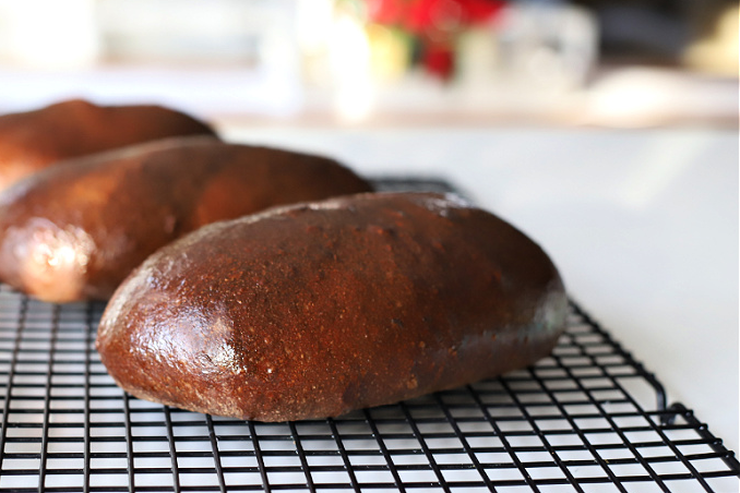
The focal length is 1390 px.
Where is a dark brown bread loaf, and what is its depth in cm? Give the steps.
Location: (332, 308)
Edge pixels: (99, 337), (561, 281)
Apparent size = √((561 - 99)² + (337 - 281)²) = 465 px
Real size ≈ 15.6 cm
Distance from the camera = focal length × real size / apparent size = 1390 × 15.6 / 465 = 46.6 cm
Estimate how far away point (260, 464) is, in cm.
43.0
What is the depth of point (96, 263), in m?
0.555
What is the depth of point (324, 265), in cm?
46.5
